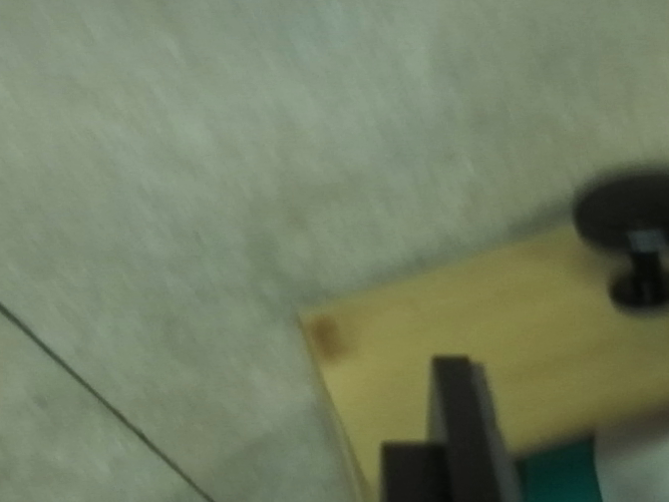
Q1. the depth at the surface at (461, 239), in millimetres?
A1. Estimated at 283 millimetres.

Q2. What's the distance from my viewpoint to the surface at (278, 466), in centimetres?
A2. Approximately 30.8 centimetres.

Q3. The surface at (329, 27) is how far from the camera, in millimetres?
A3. The surface at (329, 27) sits about 246 millimetres away.

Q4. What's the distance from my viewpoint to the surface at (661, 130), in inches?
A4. The camera is 11.1 inches from the surface at (661, 130).

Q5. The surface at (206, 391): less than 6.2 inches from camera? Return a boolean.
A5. False

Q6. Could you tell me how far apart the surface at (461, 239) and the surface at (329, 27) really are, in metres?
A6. roughly 0.069 metres

